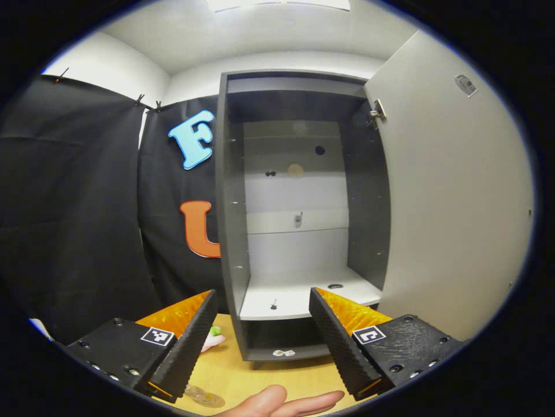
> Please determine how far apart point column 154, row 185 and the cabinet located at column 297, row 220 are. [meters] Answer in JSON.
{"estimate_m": 0.751}
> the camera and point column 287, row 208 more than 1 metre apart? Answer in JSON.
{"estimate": false}
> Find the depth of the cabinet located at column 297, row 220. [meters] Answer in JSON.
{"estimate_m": 0.586}
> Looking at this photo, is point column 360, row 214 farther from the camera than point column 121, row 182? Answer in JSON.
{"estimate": false}
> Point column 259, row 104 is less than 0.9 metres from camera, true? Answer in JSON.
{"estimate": true}
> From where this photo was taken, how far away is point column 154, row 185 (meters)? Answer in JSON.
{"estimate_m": 0.785}
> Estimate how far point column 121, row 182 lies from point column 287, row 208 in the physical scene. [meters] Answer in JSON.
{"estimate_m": 0.806}
